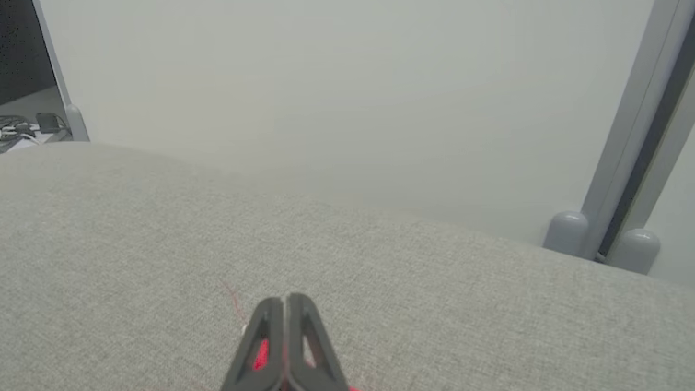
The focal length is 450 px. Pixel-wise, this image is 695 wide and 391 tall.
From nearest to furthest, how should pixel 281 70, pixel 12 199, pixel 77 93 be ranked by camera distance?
pixel 12 199 < pixel 281 70 < pixel 77 93

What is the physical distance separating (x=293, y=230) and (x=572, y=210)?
15.73 inches

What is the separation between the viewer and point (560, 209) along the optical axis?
1.855 ft

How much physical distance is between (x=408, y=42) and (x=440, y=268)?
381mm

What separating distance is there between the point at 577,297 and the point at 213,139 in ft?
2.159

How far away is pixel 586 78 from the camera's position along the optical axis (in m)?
0.505

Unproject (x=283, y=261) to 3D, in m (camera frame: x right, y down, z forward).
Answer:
(-0.035, 0.036, 0.245)

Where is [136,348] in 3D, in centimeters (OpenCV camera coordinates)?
(-8.9, 6.4, 17.6)

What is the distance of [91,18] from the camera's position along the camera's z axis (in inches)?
30.98

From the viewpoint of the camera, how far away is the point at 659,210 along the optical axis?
1.699 ft

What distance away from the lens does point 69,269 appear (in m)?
0.226

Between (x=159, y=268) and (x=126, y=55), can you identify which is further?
(x=126, y=55)

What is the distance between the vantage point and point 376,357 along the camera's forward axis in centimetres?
18.1

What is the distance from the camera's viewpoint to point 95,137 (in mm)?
931

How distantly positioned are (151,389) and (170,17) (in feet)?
2.232

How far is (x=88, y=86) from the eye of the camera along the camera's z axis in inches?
34.19

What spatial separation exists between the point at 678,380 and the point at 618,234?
0.400m

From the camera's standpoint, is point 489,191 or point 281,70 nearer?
point 489,191

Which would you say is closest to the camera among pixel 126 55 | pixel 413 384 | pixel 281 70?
pixel 413 384

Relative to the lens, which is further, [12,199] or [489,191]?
[489,191]

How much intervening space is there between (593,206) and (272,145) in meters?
0.433

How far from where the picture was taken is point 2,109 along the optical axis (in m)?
1.582

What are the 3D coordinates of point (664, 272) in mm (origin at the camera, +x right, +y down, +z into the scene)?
(339, 85, 534)
